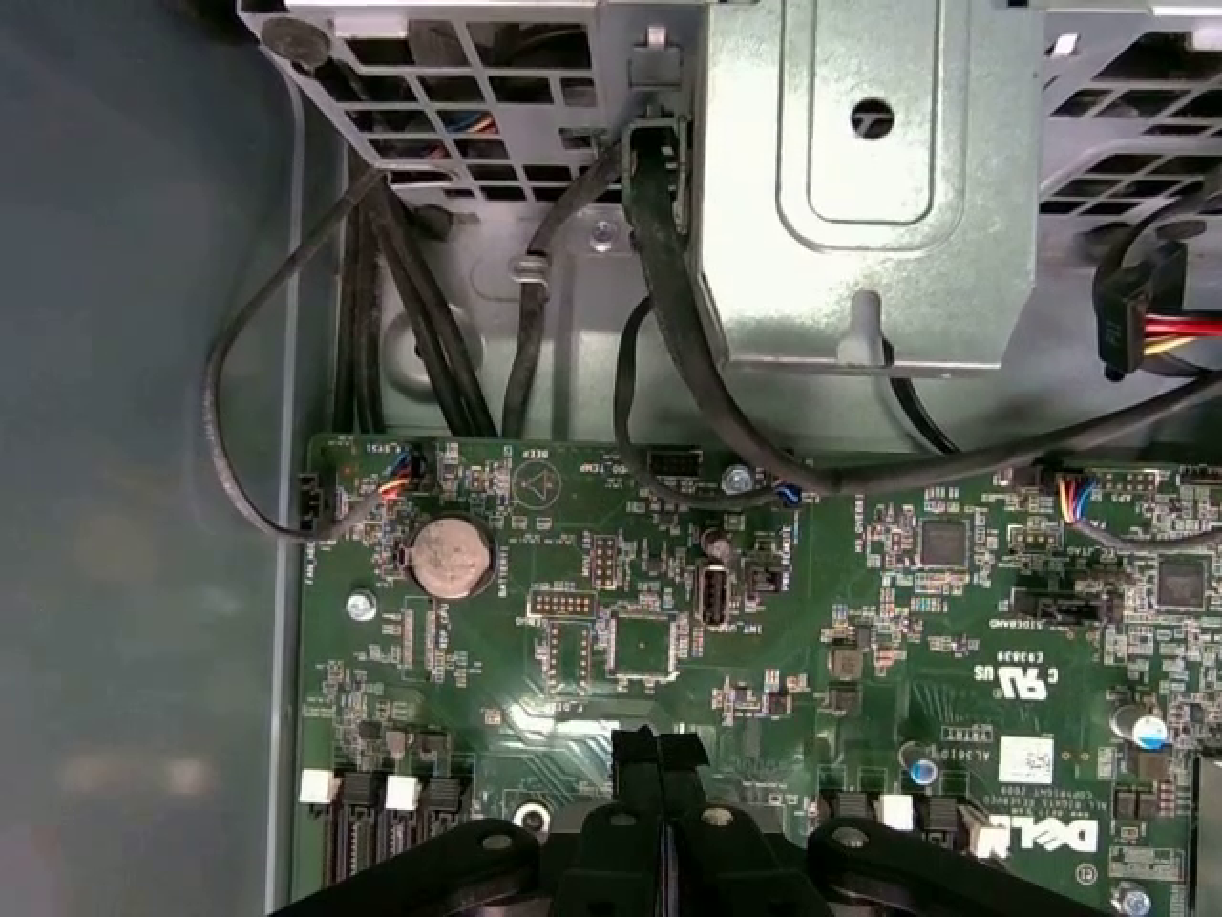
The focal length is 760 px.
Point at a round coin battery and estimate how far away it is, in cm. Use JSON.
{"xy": [451, 553], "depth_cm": 18.7}
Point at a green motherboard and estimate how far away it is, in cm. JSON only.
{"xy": [860, 650], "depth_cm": 18.6}
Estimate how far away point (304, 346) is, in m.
0.193
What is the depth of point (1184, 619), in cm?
18.4
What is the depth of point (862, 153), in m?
0.108
